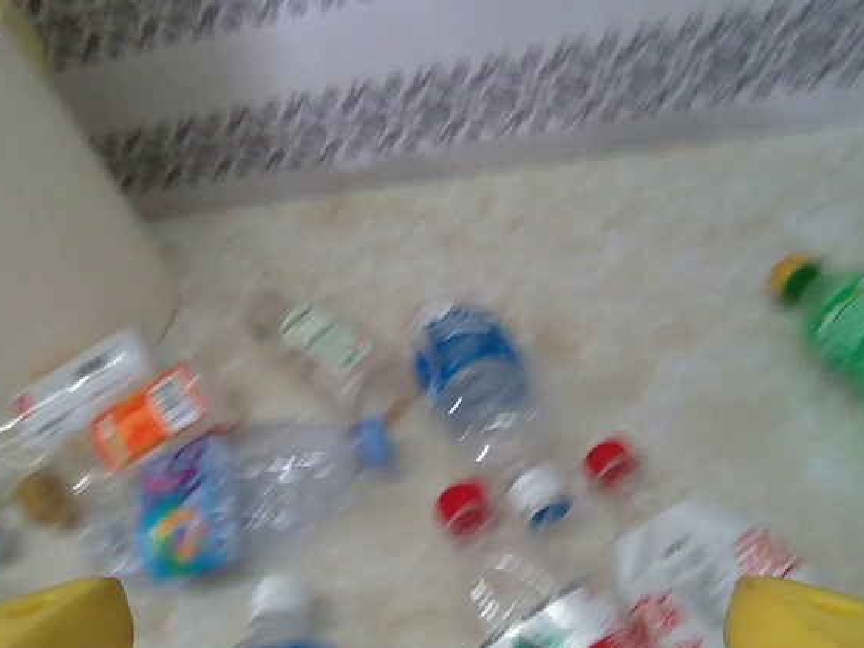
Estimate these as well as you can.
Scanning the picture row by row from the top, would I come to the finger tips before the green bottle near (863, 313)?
No.
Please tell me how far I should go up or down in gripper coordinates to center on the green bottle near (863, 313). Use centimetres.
Down by 3.7 centimetres.
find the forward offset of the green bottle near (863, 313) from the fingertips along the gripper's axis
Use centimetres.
23.7 centimetres.
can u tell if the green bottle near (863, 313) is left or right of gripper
Right.
